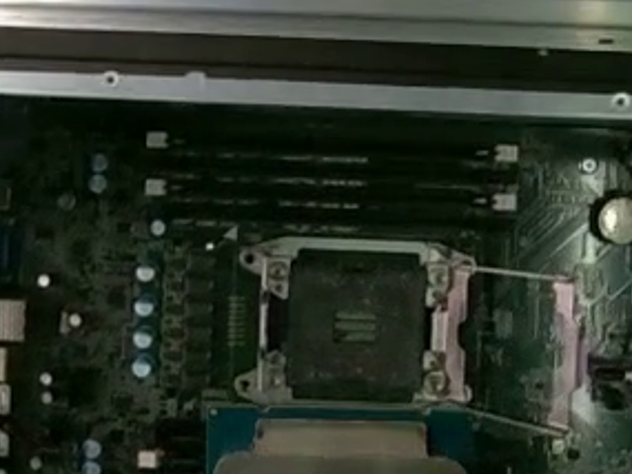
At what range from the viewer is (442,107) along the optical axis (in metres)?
0.23

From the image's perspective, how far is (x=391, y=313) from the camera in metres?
0.39

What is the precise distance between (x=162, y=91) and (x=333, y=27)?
187 mm

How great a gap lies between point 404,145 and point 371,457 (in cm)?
24.6

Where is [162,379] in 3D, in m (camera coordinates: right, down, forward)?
(-0.067, 0.062, 0.387)

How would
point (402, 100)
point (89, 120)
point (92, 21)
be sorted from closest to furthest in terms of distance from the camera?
1. point (402, 100)
2. point (89, 120)
3. point (92, 21)

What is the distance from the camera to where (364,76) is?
236mm

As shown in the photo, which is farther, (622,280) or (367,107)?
(622,280)

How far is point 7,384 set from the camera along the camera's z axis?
37.5 cm

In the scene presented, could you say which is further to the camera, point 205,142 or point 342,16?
point 342,16

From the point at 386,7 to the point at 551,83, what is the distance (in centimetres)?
18.3

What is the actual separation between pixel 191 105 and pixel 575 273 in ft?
0.70

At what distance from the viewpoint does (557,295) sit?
342 millimetres

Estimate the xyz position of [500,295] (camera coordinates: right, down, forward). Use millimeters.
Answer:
(80, 25, 389)

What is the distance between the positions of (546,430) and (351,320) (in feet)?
0.30

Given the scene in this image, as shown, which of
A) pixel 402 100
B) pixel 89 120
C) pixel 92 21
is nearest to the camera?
pixel 402 100

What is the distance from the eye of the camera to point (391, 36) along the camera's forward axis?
40.4cm

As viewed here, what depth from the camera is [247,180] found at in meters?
0.38

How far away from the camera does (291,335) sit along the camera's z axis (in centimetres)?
38.6

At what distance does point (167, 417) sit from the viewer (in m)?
0.39

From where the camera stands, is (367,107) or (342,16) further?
(342,16)

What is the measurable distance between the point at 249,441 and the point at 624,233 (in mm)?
271

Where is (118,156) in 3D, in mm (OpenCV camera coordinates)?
(-85, -35, 376)
